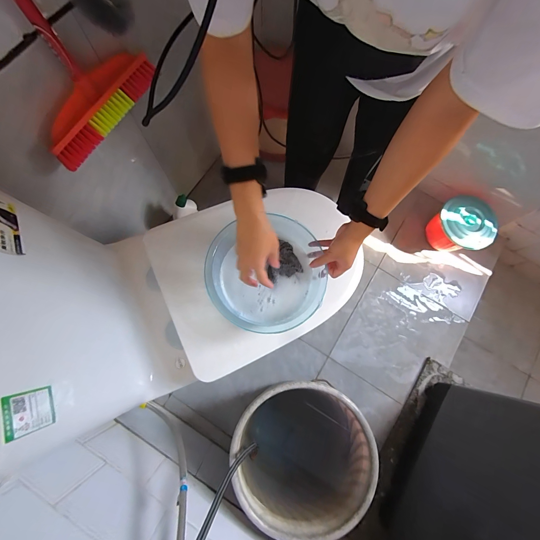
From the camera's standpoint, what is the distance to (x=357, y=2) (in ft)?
0.839

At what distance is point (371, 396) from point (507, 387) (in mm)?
677

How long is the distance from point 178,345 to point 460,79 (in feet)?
2.091

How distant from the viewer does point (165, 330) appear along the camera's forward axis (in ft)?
2.057

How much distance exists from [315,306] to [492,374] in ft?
3.850

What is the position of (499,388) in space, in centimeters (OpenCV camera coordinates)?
(97.0, 49.9, 117.0)

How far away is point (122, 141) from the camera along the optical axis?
2.490 feet

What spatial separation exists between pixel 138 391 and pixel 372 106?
759 millimetres

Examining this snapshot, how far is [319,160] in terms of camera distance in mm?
781

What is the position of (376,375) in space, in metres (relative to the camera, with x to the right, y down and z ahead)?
(0.387, 0.383, 1.002)

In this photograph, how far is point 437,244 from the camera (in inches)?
42.78

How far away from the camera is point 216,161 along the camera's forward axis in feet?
3.734

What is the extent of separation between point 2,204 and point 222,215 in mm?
361

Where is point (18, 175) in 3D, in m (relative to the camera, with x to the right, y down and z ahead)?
(-0.480, -0.180, 0.529)

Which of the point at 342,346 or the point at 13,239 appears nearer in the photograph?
the point at 13,239

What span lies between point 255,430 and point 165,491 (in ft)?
1.027

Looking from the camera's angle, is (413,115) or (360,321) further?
(360,321)

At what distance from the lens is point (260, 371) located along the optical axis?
98.0cm

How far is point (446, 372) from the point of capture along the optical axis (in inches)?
39.76

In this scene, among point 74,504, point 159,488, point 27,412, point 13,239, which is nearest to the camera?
point 27,412

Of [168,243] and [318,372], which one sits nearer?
[168,243]

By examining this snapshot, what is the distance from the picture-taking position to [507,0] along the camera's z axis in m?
0.211

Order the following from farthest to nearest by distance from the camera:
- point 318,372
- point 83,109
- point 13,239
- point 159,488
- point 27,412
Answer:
point 318,372 > point 159,488 > point 83,109 > point 13,239 > point 27,412
